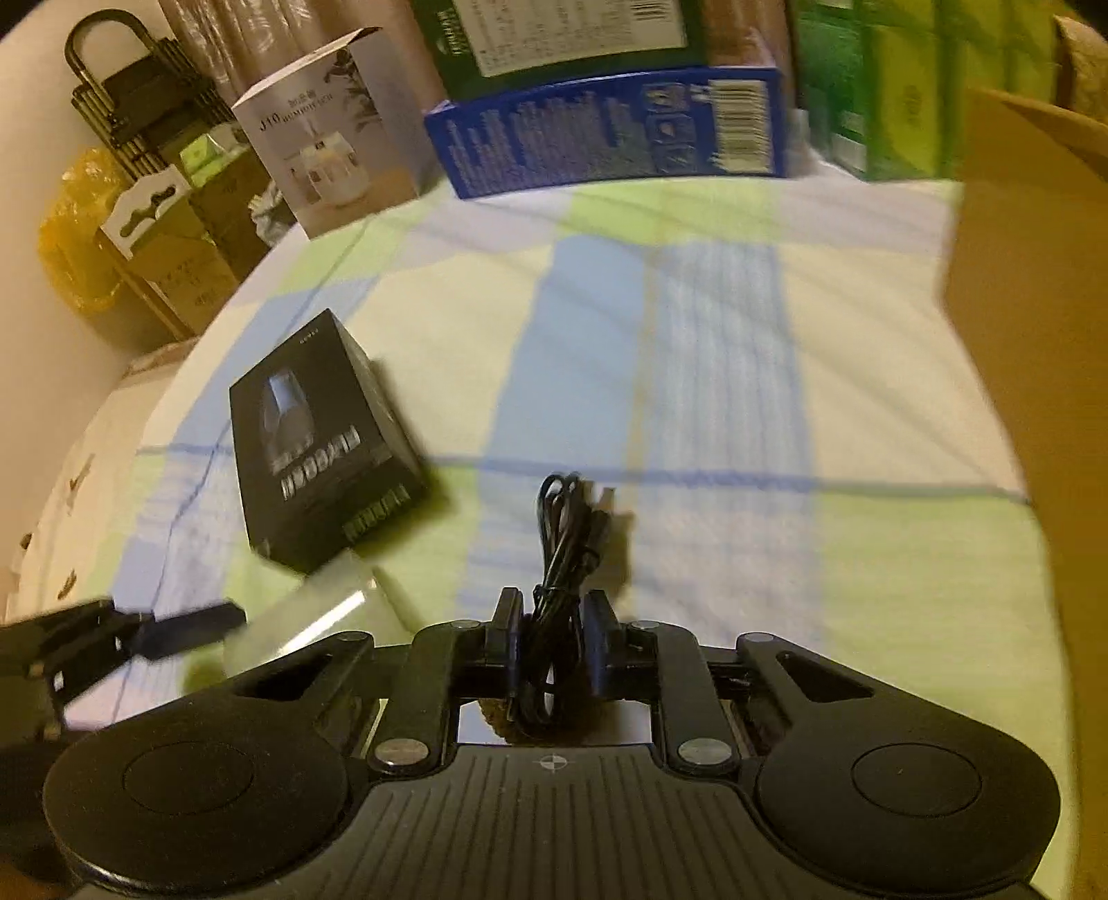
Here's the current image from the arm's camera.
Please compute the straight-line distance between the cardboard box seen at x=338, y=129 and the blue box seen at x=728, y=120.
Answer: The cardboard box seen at x=338, y=129 and the blue box seen at x=728, y=120 sit about 13.2 inches from each other.
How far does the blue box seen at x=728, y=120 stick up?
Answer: In this pose, the height of the blue box seen at x=728, y=120 is 3.2 inches.
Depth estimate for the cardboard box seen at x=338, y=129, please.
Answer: The estimated depth of the cardboard box seen at x=338, y=129 from the camera is 14.3 inches.
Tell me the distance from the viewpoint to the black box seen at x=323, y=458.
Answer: The black box seen at x=323, y=458 sits 8.1 inches from the camera.
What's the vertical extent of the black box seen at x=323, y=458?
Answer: As it sits, the black box seen at x=323, y=458 is 1.8 inches tall.
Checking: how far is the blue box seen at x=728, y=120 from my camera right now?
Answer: The picture puts the blue box seen at x=728, y=120 at a depth of 11.2 inches.
